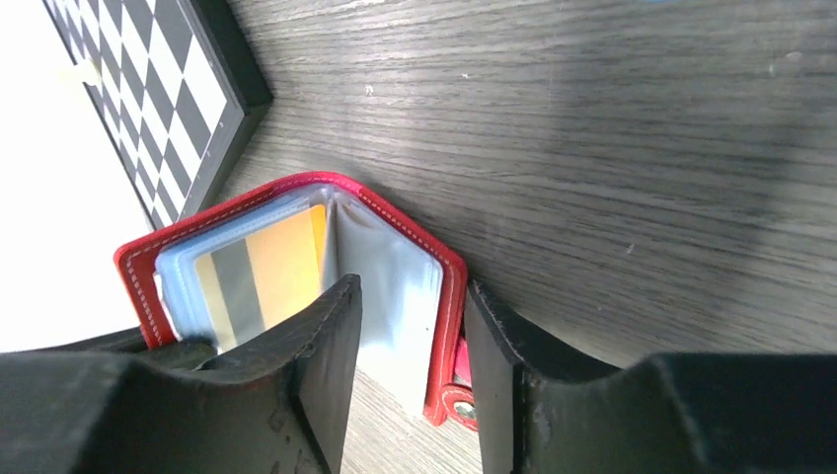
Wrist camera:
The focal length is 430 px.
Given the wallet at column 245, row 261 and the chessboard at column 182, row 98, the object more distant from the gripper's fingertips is the chessboard.
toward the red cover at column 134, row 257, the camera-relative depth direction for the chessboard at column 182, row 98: closer
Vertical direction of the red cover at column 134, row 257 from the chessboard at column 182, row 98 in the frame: down
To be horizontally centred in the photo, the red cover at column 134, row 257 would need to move right.
